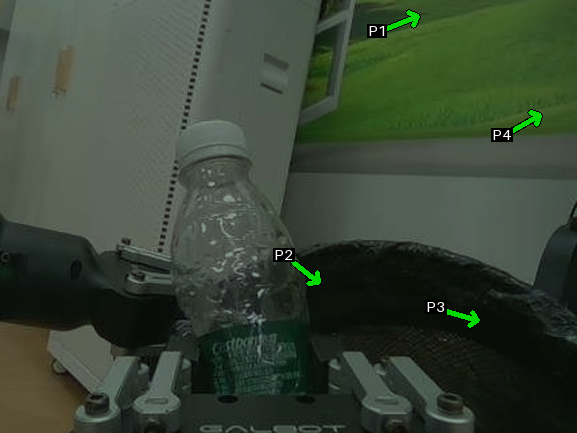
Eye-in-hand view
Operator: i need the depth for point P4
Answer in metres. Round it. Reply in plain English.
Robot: 0.88 meters from the camera.
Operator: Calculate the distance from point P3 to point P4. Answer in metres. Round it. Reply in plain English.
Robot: ~0.80 meters
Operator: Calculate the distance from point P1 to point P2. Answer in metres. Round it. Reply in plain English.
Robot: About 1.05 meters apart.
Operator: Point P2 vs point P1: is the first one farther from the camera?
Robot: no
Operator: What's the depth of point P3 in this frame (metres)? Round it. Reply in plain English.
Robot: Maybe 0.21 meters.
